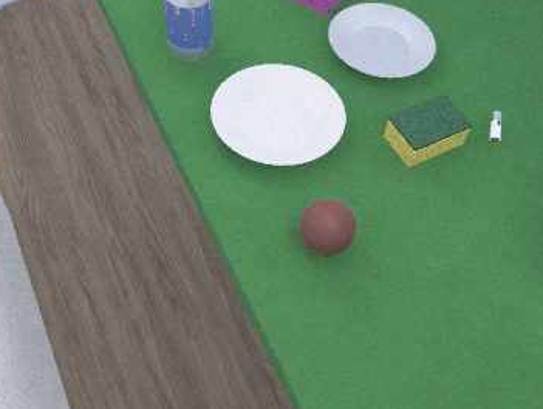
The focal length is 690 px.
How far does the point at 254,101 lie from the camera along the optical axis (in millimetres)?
935

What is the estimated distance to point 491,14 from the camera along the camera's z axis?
1.084 metres

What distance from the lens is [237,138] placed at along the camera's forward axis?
88.6cm

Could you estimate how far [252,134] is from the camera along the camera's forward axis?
902 millimetres

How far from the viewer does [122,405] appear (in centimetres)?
163.5

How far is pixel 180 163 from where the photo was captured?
87.4cm
